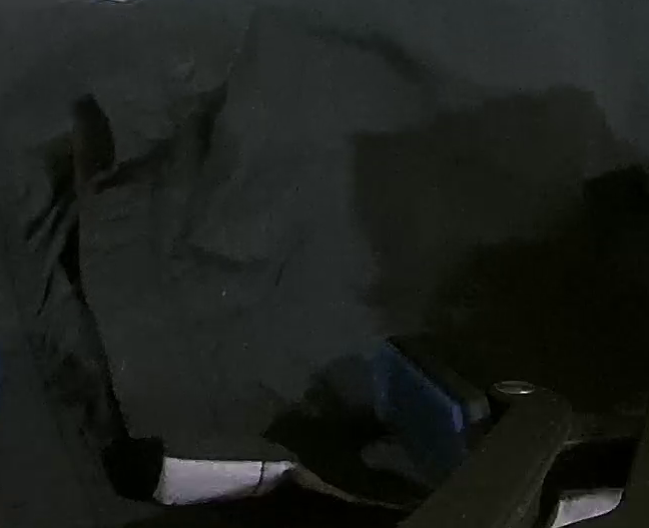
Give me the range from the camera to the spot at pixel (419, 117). ~20.9 cm
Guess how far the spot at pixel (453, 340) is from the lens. ~17.9 cm
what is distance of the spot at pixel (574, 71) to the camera ~23.4 cm
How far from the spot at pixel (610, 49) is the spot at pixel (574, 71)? ~2.3 cm
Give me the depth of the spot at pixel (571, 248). ~19.6 cm
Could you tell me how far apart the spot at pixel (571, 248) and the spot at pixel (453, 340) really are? ~4.5 cm
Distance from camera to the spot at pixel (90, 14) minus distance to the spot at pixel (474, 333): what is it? ~2.8 cm
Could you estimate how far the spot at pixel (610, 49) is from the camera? ~24.4 cm
